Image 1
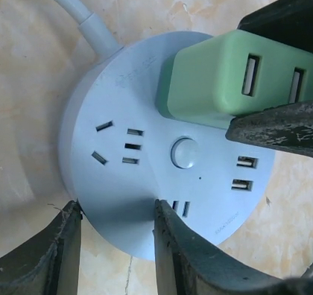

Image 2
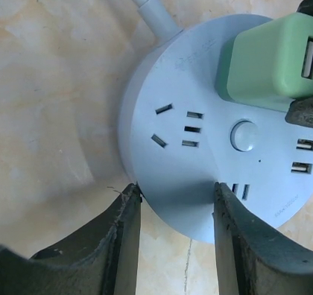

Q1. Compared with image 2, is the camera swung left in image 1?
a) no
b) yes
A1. a) no

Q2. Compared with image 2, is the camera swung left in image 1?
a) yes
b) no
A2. b) no

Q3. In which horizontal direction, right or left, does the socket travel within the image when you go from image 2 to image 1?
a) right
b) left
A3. b) left

